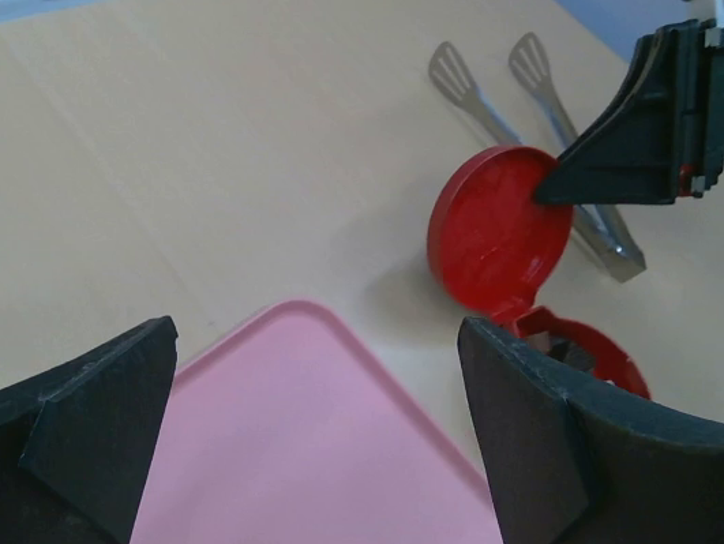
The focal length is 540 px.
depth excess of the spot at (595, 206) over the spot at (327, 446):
0.176 m
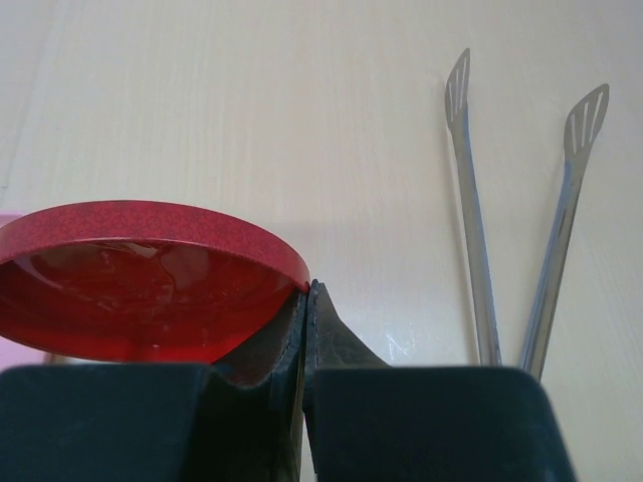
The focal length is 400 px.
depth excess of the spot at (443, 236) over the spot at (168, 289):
0.124 m
